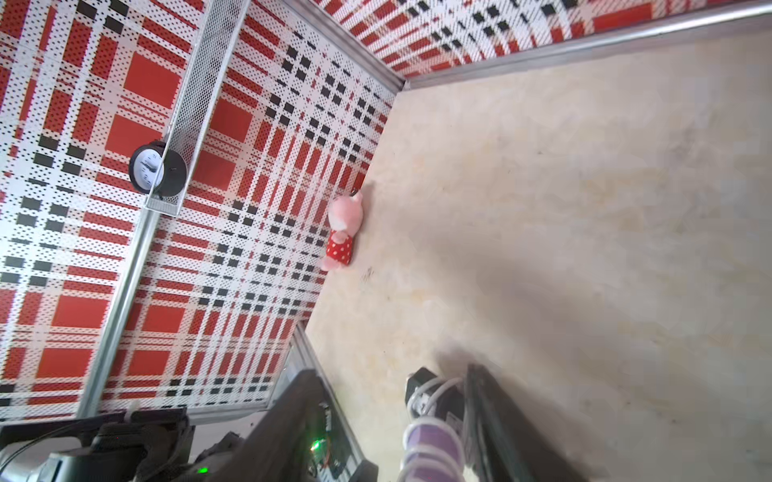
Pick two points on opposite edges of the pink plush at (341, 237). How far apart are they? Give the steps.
Physical span ≈ 17.3 cm
Endpoints: (337, 268), (347, 196)
Span in the image = √((347 − 337)² + (268 − 196)²) = 73 px
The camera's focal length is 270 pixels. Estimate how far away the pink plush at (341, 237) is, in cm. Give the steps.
Distance from the camera = focal length × physical span / span in the image = 270 × 17.3 / 73 = 64.0 cm
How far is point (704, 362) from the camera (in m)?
0.236
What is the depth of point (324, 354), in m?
0.701
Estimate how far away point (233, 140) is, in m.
0.635
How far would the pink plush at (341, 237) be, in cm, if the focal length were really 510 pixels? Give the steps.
Distance from the camera = focal length × physical span / span in the image = 510 × 17.3 / 73 = 120.9 cm
